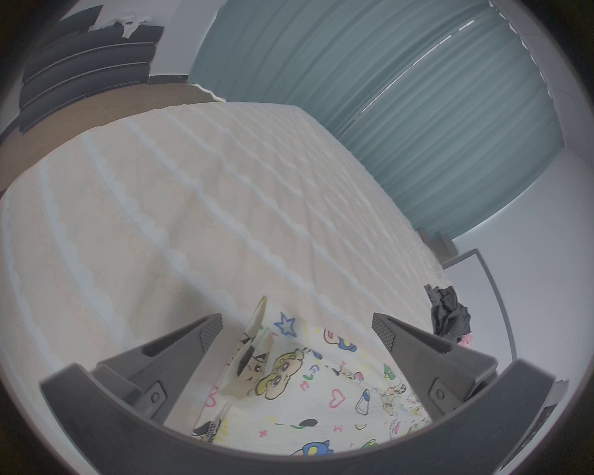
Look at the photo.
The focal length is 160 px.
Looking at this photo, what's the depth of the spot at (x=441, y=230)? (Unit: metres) 1.45m
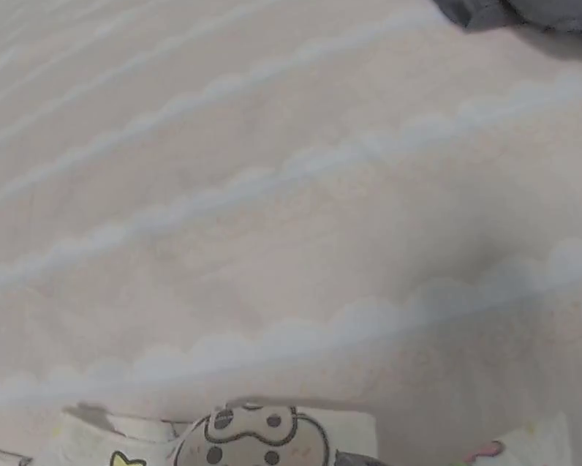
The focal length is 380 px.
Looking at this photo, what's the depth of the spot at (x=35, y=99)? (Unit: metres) 0.28m
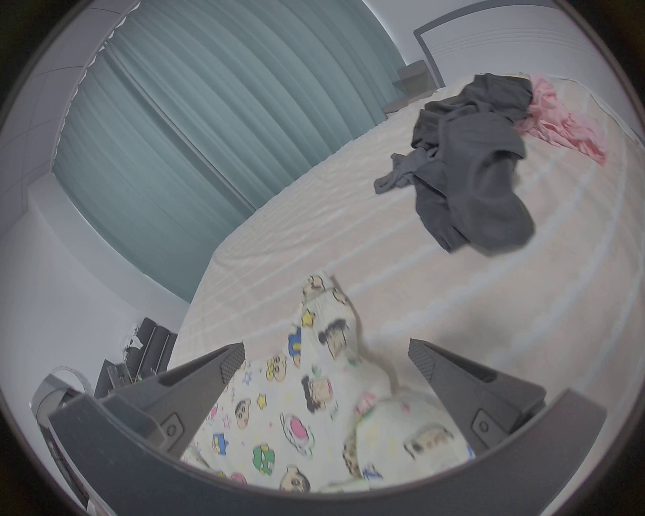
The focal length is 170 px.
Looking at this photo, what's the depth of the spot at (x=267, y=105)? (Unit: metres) 0.93m
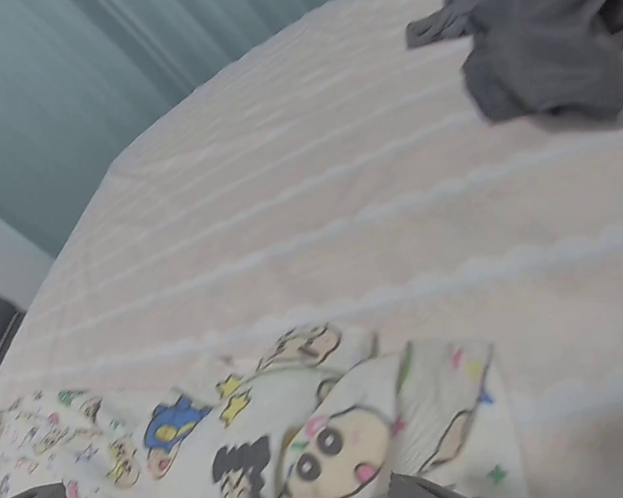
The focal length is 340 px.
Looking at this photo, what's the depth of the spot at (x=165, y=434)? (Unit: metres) 0.18m
